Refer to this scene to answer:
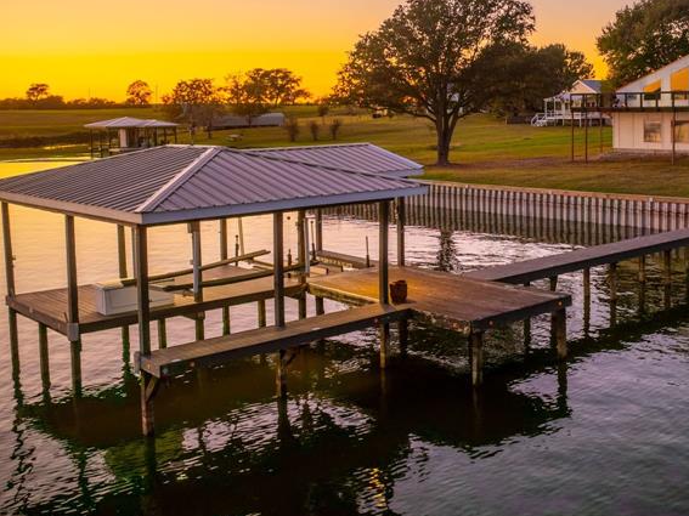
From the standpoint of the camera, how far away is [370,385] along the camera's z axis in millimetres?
21108

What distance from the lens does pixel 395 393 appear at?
2041cm

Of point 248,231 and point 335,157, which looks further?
point 248,231

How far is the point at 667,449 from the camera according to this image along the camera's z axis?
636 inches

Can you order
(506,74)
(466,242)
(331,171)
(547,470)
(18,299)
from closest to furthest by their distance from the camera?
(547,470)
(331,171)
(18,299)
(466,242)
(506,74)

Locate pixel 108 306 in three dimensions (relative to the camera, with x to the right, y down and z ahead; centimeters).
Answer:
(-565, 113, 2128)

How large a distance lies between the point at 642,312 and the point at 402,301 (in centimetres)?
1010

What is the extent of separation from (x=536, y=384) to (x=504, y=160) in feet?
163

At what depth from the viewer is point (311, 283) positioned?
24163 mm

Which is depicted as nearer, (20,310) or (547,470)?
(547,470)

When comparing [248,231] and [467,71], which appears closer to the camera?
[248,231]

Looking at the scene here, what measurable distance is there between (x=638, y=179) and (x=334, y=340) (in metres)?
32.8

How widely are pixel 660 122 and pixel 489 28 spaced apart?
53.3ft

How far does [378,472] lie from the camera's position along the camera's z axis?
16193mm

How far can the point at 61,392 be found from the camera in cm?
2163

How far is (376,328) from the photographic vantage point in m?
26.0

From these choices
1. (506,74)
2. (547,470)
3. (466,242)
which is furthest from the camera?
(506,74)

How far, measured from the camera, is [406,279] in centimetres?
2381

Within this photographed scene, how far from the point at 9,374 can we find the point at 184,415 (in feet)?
20.3

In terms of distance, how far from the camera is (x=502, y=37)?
67.4m

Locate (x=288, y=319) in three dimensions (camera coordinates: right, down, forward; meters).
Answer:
(-1.77, 1.98, 27.86)

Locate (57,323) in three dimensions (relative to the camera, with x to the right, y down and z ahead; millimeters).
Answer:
(-6983, 1558, 21793)

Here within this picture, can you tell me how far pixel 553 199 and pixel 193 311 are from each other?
101 ft
